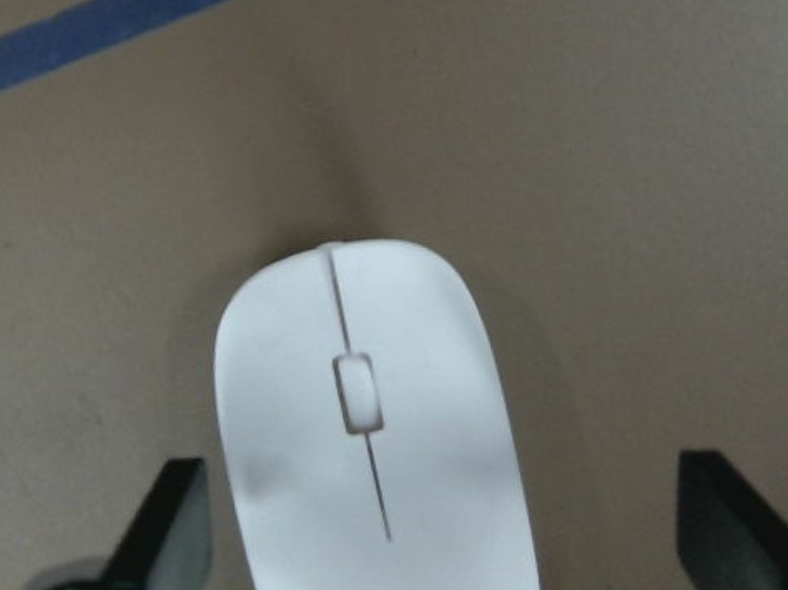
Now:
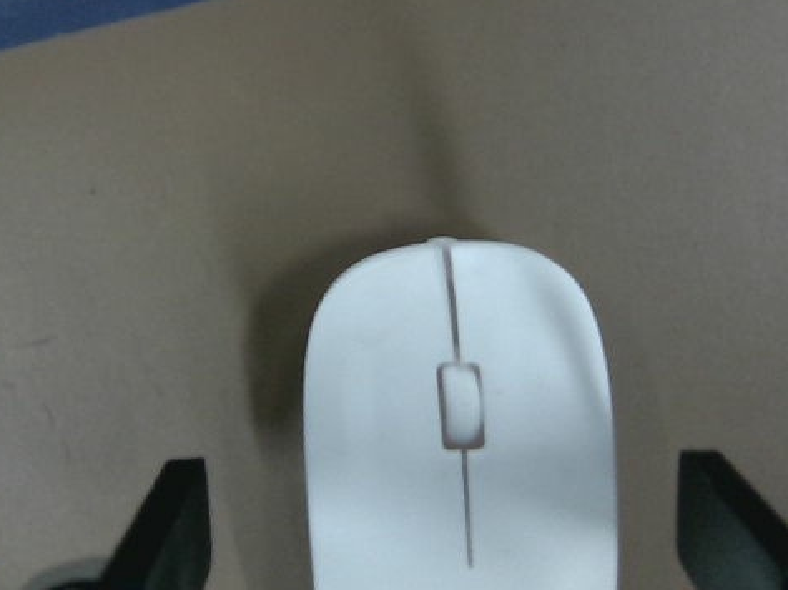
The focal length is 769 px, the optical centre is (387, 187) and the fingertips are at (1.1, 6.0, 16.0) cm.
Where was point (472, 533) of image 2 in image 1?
[387, 509]
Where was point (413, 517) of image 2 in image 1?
[329, 502]
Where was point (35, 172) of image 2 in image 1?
out of view
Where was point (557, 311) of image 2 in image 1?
[437, 297]
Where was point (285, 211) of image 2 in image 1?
[186, 238]
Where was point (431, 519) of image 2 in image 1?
[346, 502]
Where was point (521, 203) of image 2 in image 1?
[402, 202]
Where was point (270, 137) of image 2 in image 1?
[161, 172]
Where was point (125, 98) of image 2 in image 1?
[24, 156]
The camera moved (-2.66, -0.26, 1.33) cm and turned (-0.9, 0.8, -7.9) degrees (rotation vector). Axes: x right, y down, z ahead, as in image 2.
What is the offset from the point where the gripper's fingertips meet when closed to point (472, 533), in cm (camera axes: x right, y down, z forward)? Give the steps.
In image 1: (387, 509)
Lens distortion: small
Without the rotation = (387, 509) rotated by (0.9, -0.8, 7.9) degrees = (333, 491)
Parallax in x = 333 − 472 = -139 px
Pixels from centre = 333 − 387 = -54 px
Depth = (focal length × move right − pixels from centre × move ahead) ÷ parallax = (769 × (-2.66) − (-54) × 1.33) ÷ (-139) = (-2045.54 − (-71.82)) ÷ (-139) = -1973.72 ÷ (-139) = 14.2 cm
Right of the camera = (x − centre x) × depth ÷ focal length = (472 − 387) × 14.2 ÷ 769 = 1.6 cm
Down from the camera = (y − centre y) × depth ÷ focal length = (533 − 187) × 14.2 ÷ 769 = 6.4 cm
From the fingertips = (right, down, depth) − fingertips = (1.6, 6.4, 14.2) − (1.1, 6.0, 16.0) = (0.5, 0.4, -1.8) cm
Between the fingers? yes
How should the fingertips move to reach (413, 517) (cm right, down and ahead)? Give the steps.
In image 1: (329, 502)
Lens distortion: small
Without the rotation = (329, 502) rotated by (0.9, -0.8, 7.9) degrees = (277, 477)
Parallax in x = 277 − 413 = -136 px
Pixels from centre = 277 − 387 = -110 px
Depth = (focal length × move right − pixels from centre × move ahead) ÷ parallax = (769 × (-2.66) − (-110) × 1.33) ÷ (-136) = (-2045.54 − (-146.3)) ÷ (-136) = -1899.24 ÷ (-136) = 14.0 cm
Right of the camera = (x − centre x) × depth ÷ focal length = (413 − 387) × 14.0 ÷ 769 = 0.5 cm
Down from the camera = (y − centre y) × depth ÷ focal length = (517 − 187) × 14.0 ÷ 769 = 6.0 cm
From the fingertips = (right, down, depth) − fingertips = (0.5, 6.0, 14.0) − (1.1, 6.0, 16.0) = (-0.6, 0.0, -2.0) cm
Between the fingers? yes
